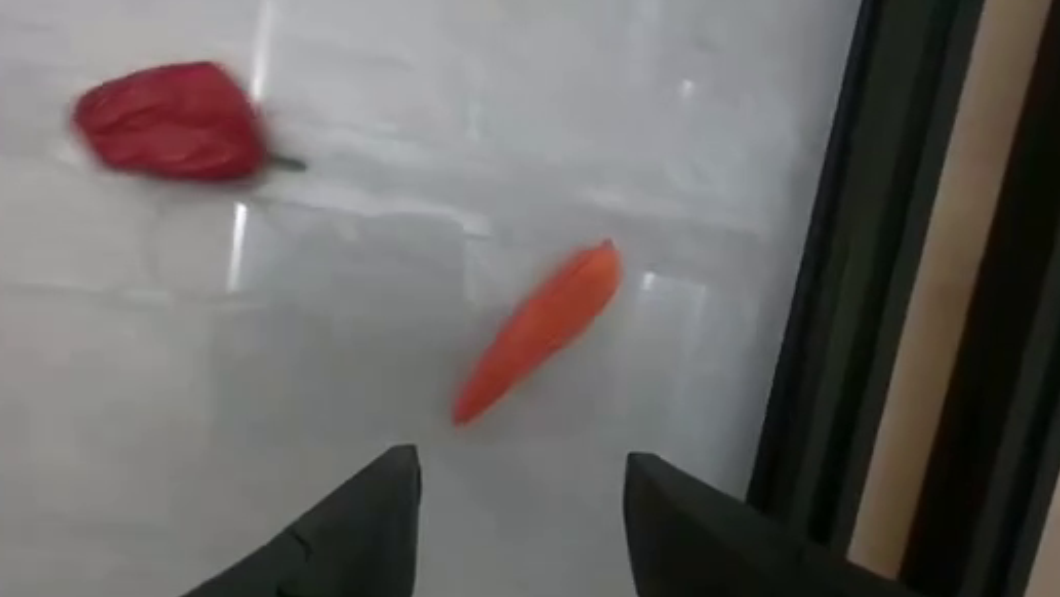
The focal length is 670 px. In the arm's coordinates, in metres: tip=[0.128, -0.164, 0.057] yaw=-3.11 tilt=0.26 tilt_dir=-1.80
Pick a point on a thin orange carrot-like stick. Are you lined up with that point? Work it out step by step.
Thin orange carrot-like stick: at (536, 333)
Going straight down, the gripper lands at: (496, 406)
Error right in the image ≈ 0.010 m
Error up in the image ≈ 0.019 m
Image right, in the arm's axes = (cos(yaw), sin(yaw)) = (cos(-3.11), sin(-3.11)) = (-1.000, -0.032)
Image up, in the arm's axes = (-sin(yaw), cos(yaw)) = (0.032, -1.000)
Move = error right × image right + error up × image up = 0.010 × (-1.000, -0.032) + 0.019 × (0.032, -1.000) = (-0.009, -0.019) m
New position = tip + move = (0.128, -0.164) + (-0.009, -0.019) = (0.119, -0.183) m
Length of the move = √((-0.009)² + (-0.019)²) = 0.021 m
Lined up (within 0.02 m)? 0.021 ≥ 0.02, so no
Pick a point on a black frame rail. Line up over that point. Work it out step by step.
Black frame rail: at (853, 275)
Going straight down, the gripper lands at: (496, 406)
Error right in the image ≈ 0.090 m
Error up in the image ≈ 0.032 m
Image right, in the arm's axes = (cos(yaw), sin(yaw)) = (cos(-3.11), sin(-3.11)) = (-1.000, -0.032)
Image up, in the arm's axes = (-sin(yaw), cos(yaw)) = (0.032, -1.000)
Move = error right × image right + error up × image up = 0.090 × (-1.000, -0.032) + 0.032 × (0.032, -1.000) = (-0.089, -0.035) m
New position = tip + move = (0.128, -0.164) + (-0.089, -0.035) = (0.039, -0.199) m
Length of the move = √((-0.089)² + (-0.035)²) = 0.096 m
Lined up before the move (within 0.02 m)? 0.096 ≥ 0.02, so no
